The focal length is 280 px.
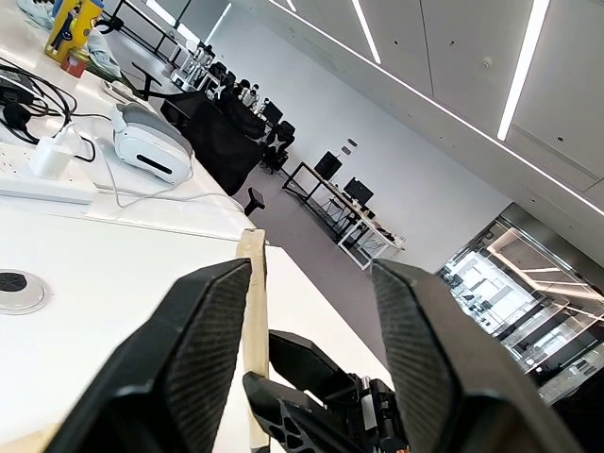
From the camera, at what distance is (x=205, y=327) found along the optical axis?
0.065 m

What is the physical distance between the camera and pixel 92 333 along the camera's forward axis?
0.978ft

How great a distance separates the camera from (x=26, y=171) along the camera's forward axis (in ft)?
1.221

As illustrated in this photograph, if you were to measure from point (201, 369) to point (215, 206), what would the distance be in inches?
29.73

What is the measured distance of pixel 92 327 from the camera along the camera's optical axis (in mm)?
302

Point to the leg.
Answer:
(253, 310)

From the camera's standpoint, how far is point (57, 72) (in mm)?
745

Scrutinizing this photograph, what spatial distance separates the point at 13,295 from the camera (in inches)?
10.58

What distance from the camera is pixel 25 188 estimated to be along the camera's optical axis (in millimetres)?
363

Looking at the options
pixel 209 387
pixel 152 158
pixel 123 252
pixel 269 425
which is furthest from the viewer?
pixel 152 158

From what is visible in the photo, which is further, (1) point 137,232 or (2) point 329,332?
(2) point 329,332

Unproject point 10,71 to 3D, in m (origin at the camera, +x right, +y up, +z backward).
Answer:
(-0.545, 0.324, -0.507)

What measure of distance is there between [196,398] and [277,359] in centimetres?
13.5

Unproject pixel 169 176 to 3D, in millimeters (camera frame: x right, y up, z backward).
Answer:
(-319, 165, -658)

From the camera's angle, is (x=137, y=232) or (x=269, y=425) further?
(x=137, y=232)

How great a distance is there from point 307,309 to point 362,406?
49.0 cm

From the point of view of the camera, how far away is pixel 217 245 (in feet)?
2.028

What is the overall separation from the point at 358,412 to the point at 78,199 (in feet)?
1.572

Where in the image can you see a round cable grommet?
[14, 292]
